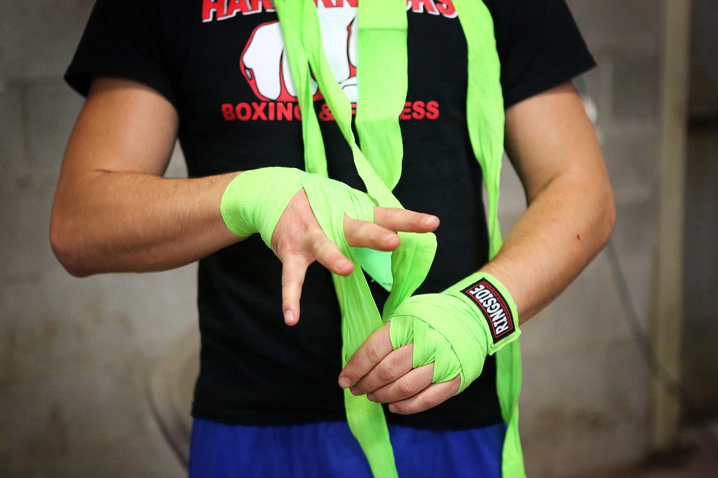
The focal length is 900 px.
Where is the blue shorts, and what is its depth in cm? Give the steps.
Position in the image: (338, 451)
Edges: (191, 451), (499, 453)
Span in the image = sqrt((499 - 191)^2 + (453 - 451)^2) = 308 px
Physical span: about 36.0 cm
Distance = focal length * physical span / span in the image = 900 * 36.0 / 308 = 105.2 cm
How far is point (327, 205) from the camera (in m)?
0.876
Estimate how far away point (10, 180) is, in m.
1.463
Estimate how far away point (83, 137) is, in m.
1.071
